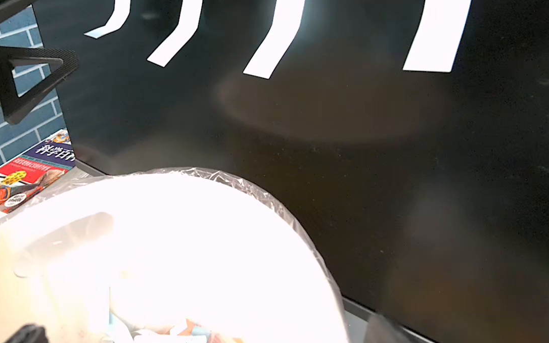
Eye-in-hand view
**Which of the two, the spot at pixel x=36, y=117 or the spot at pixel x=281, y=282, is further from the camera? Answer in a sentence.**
I'd go with the spot at pixel x=36, y=117.

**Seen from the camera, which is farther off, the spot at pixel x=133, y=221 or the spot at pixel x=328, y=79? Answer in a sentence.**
I think the spot at pixel x=133, y=221.

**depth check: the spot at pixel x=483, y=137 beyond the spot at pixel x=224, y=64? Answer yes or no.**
No

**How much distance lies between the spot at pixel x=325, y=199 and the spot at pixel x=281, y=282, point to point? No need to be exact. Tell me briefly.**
Around 72 mm.

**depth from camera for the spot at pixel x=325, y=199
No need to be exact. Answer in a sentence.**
I'd say 299 mm.

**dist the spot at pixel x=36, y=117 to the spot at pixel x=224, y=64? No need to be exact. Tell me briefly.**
Around 648 mm, point to point.

